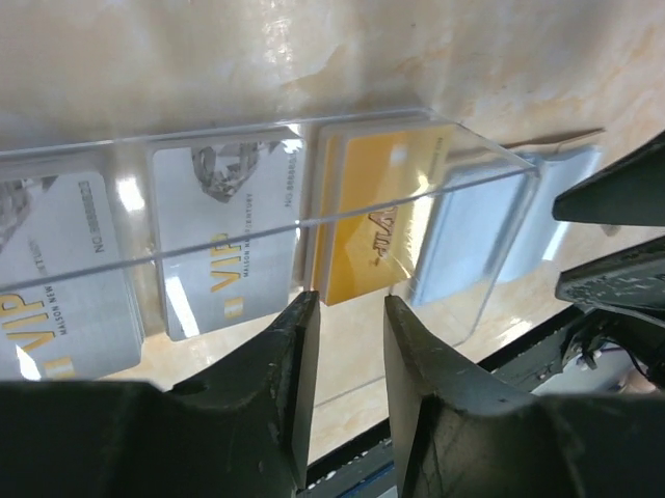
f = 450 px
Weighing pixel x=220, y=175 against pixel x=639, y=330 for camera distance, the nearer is pixel x=220, y=175.
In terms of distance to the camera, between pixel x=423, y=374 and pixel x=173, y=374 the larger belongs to pixel x=173, y=374.
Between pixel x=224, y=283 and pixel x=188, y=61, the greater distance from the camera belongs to pixel x=224, y=283.
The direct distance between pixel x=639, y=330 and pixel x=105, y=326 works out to 56.5 cm.
